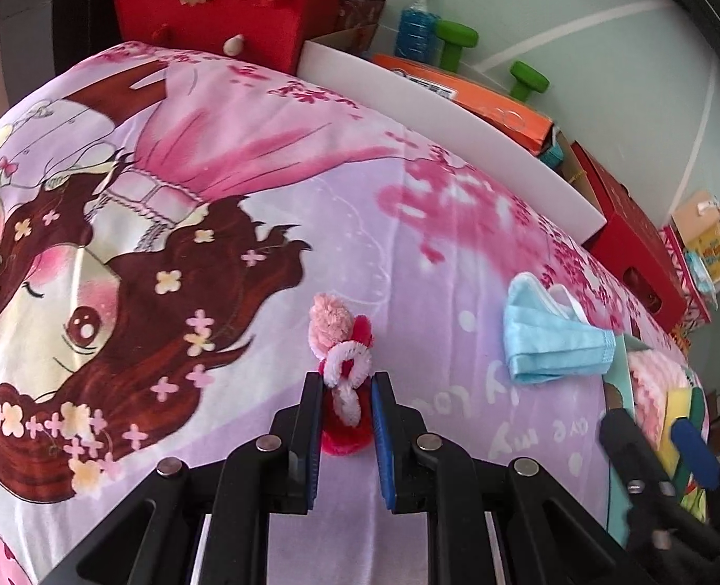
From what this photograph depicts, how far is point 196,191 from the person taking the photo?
0.158 m

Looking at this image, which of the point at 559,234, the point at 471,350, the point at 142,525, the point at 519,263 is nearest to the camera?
the point at 142,525

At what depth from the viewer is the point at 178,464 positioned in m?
0.062

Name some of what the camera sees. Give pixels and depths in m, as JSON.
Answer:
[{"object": "printed bedsheet", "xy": [239, 176], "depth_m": 0.174}]

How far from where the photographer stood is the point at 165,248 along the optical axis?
0.441 ft

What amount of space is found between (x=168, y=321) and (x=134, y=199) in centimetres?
7.9

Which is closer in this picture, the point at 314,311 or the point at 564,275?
the point at 314,311

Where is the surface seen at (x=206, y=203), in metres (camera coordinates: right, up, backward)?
(-0.083, 0.049, -0.156)

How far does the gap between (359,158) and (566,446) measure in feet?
0.815

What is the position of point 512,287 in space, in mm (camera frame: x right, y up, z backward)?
(97, 3, -189)

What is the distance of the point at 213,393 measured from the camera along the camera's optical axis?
112mm

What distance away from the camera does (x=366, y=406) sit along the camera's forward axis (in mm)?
116

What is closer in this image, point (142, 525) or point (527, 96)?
point (142, 525)

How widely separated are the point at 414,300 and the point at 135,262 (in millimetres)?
144

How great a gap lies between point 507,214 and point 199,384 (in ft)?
0.884

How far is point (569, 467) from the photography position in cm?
15.5

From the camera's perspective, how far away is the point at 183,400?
106 millimetres

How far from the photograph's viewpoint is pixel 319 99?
0.255 m
